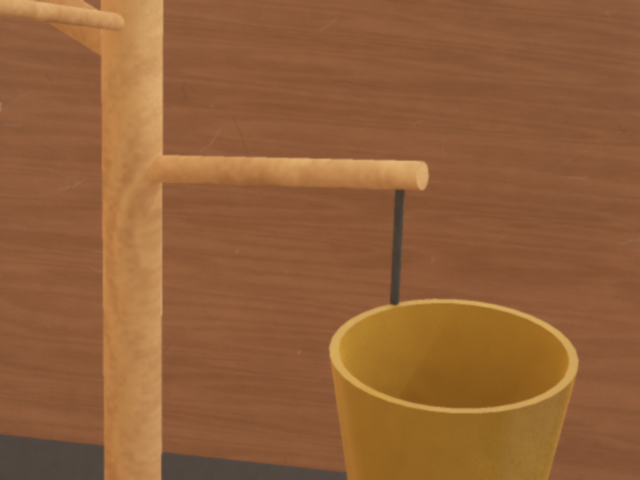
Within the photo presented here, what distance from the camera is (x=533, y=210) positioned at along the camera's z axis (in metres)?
1.314

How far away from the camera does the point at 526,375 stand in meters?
0.845

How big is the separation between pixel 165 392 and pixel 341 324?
0.114m

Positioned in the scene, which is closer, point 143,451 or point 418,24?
point 143,451

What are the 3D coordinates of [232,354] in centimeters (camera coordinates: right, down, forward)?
(-4.9, 6.5, 138.1)

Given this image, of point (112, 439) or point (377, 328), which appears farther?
point (112, 439)

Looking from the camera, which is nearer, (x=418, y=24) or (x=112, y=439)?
(x=112, y=439)

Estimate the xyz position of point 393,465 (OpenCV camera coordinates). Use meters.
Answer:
(0.024, 0.073, 0.798)

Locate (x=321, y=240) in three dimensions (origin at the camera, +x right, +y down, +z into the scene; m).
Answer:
(0.001, 0.000, 1.343)

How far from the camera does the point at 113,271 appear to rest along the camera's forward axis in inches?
34.87

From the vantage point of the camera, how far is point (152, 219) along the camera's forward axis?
87.9 centimetres

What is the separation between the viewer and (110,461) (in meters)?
0.920

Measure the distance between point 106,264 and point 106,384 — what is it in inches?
1.95

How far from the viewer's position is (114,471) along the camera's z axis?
92.0 cm

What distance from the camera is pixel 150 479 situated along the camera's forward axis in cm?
92.2

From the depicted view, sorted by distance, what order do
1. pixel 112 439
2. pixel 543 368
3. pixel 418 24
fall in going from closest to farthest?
pixel 543 368 < pixel 112 439 < pixel 418 24

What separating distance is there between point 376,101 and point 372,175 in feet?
1.568

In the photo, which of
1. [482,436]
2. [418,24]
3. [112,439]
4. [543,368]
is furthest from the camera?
[418,24]

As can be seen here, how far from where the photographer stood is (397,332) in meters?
0.849

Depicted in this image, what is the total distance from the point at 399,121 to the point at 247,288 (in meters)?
0.135

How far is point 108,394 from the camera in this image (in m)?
0.909

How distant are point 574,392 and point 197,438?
0.721 feet
